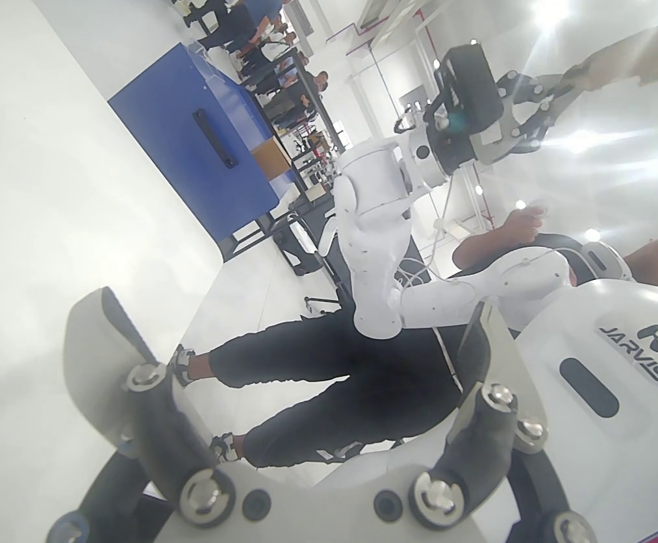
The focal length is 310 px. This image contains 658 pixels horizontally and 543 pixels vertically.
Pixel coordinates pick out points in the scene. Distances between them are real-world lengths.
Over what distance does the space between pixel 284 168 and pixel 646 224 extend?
5.649 metres

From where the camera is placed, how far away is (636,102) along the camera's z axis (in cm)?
372.0

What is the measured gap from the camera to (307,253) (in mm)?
3675

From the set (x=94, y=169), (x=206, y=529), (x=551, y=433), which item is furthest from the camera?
(x=94, y=169)

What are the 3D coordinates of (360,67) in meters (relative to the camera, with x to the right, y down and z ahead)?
(0.647, -4.144, 6.443)

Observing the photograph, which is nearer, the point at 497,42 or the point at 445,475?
the point at 445,475

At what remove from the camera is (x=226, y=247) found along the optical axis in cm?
215.3

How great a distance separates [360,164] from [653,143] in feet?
18.028

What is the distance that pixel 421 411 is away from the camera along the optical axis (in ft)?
2.828

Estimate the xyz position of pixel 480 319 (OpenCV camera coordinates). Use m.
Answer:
(0.053, 0.017, 0.107)

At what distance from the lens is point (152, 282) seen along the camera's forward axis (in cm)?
44.7

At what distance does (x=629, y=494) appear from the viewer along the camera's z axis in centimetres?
23.5

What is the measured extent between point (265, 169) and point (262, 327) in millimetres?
1645

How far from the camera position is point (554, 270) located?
1.561ft

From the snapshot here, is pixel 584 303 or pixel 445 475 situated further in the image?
pixel 584 303

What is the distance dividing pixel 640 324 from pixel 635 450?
0.121 meters

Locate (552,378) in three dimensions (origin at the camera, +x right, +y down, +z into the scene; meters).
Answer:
(0.245, 0.117, 0.327)

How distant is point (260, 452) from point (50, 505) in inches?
38.22

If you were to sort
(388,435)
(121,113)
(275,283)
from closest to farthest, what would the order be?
(121,113) → (388,435) → (275,283)

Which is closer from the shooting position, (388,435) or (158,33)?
(388,435)

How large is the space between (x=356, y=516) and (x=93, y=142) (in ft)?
2.031

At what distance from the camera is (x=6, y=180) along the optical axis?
31.1 cm

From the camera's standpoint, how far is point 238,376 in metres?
1.106
